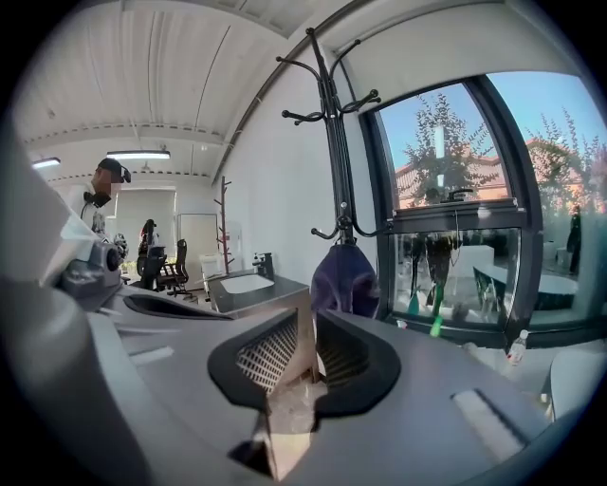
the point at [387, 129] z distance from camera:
676 mm
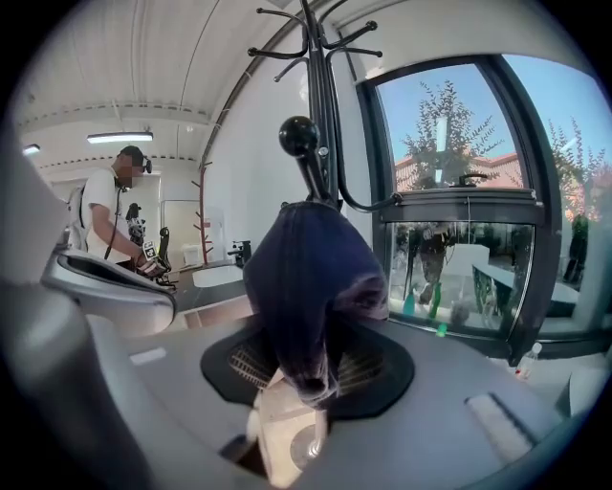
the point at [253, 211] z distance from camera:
870 mm
